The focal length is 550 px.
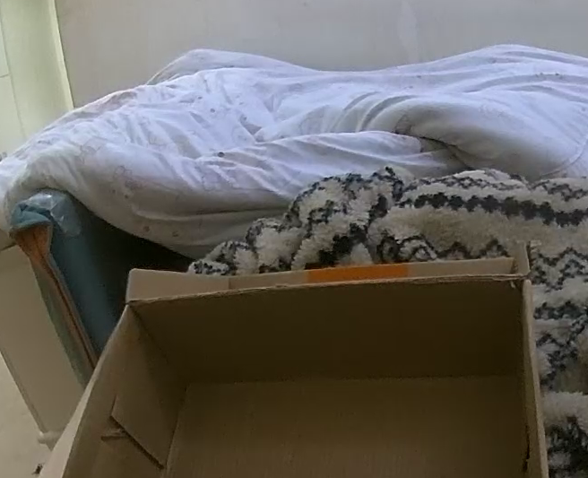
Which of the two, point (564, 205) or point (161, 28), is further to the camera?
point (161, 28)

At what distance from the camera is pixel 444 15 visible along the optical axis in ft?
5.504

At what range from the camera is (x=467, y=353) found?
36.7 cm

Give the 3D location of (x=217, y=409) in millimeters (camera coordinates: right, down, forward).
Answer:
(-65, 135, 432)

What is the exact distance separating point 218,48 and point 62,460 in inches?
61.14

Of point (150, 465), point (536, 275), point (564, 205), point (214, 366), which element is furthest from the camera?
point (564, 205)

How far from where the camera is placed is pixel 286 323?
14.97 inches

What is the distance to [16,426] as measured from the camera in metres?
1.477

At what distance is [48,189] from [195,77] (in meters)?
0.770

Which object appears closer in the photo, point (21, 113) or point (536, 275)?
point (536, 275)

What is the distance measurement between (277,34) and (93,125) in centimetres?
109.0

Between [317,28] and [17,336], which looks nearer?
[17,336]

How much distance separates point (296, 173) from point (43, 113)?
356.2 cm

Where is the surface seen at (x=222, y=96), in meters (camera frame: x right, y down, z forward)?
(-0.182, -0.351, 1.319)

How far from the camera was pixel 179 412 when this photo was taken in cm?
43.8

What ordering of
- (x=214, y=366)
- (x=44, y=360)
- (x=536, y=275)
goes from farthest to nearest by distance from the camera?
(x=44, y=360) > (x=536, y=275) > (x=214, y=366)

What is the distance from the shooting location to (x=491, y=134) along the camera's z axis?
2.534ft

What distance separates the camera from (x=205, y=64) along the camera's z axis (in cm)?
162.3

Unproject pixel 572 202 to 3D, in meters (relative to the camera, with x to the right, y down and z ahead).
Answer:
(0.298, -0.051, 0.550)

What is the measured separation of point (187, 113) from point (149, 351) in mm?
650

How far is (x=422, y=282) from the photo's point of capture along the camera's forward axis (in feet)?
1.079

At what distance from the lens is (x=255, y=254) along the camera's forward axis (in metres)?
0.597

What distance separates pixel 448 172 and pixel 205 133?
41.8 centimetres
